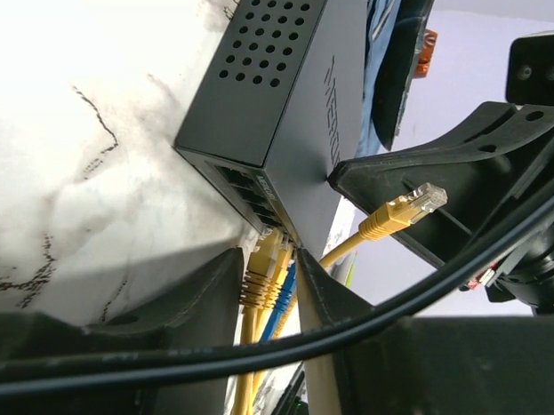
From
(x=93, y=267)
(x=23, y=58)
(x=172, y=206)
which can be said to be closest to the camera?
(x=23, y=58)

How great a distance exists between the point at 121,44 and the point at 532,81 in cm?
24.3

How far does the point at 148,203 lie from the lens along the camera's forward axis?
87mm

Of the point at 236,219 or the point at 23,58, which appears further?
the point at 236,219

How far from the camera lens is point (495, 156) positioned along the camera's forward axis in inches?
6.90

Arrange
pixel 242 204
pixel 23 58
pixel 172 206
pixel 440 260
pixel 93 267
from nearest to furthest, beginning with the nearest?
pixel 23 58 < pixel 93 267 < pixel 172 206 < pixel 242 204 < pixel 440 260

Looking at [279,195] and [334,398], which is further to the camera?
[279,195]

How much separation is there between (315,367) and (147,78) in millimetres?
72

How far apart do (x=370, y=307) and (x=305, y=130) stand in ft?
0.183

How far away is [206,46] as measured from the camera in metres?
0.092

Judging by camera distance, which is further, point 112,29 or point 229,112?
point 229,112

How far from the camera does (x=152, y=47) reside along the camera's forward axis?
0.244ft

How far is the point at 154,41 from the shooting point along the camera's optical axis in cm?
7.4

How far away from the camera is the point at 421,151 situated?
7.14 inches

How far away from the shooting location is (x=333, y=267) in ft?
1.964

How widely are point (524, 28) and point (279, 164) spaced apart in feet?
2.838

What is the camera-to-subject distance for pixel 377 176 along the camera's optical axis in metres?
0.168

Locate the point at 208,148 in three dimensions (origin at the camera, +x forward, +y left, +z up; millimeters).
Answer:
(87, 17, 15)

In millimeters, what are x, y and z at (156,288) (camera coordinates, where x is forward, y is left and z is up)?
(101, 35, -24)

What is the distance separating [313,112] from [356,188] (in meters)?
0.065

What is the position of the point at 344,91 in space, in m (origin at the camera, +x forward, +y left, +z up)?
(0.148, -0.029, 0.049)

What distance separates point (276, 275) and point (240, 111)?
7.4cm

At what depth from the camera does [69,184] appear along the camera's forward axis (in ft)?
0.210
